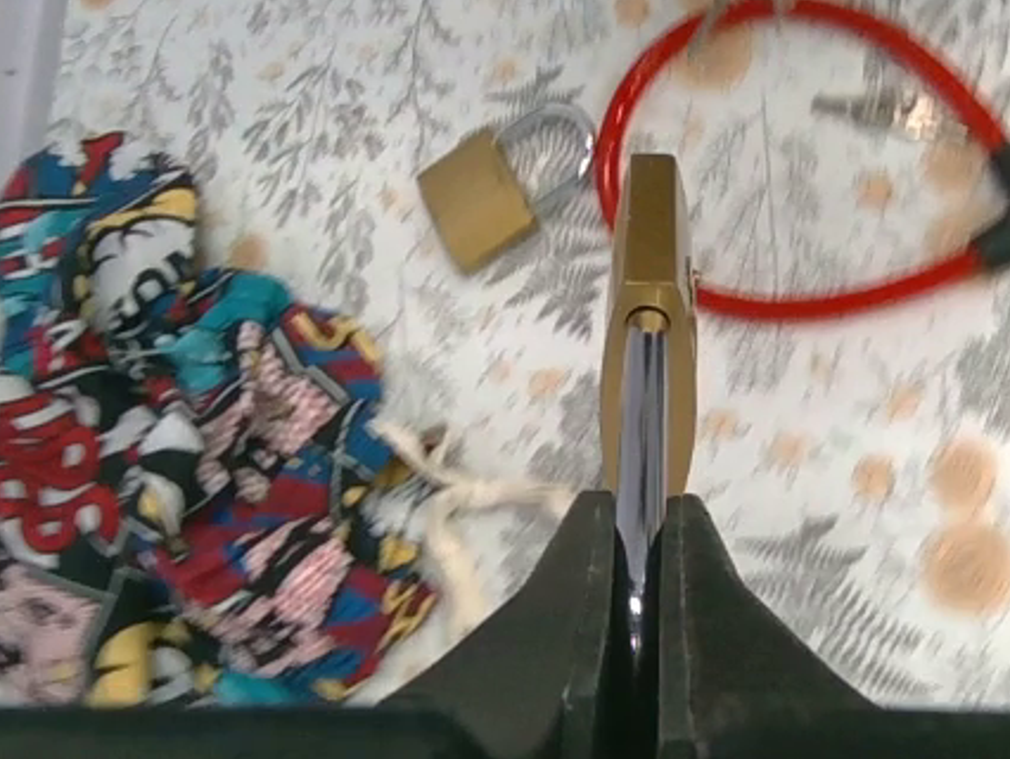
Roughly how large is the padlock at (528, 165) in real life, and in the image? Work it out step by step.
Physical span ≈ 10.1 cm
Edges: (434, 228), (591, 125)
Span in the image = √((591 - 434)² + (228 - 125)²) = 188 px
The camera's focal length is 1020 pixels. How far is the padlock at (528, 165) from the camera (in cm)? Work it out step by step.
Depth = focal length · physical span / span in the image = 1020 · 10.1 / 188 = 54.8 cm
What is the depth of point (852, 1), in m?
0.512
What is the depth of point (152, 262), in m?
0.557
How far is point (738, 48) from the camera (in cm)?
52.8
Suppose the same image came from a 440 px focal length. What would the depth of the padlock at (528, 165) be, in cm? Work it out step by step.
Depth = focal length · physical span / span in the image = 440 · 10.1 / 188 = 23.6 cm
